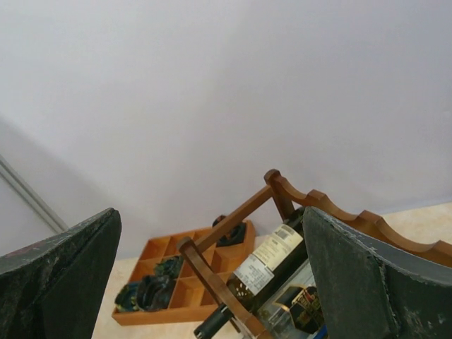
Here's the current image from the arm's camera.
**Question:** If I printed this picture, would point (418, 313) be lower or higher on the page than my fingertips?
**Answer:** lower

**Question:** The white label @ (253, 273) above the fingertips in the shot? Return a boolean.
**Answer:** false

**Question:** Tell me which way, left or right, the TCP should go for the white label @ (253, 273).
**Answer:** right

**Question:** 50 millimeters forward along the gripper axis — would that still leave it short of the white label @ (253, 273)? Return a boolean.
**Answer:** true

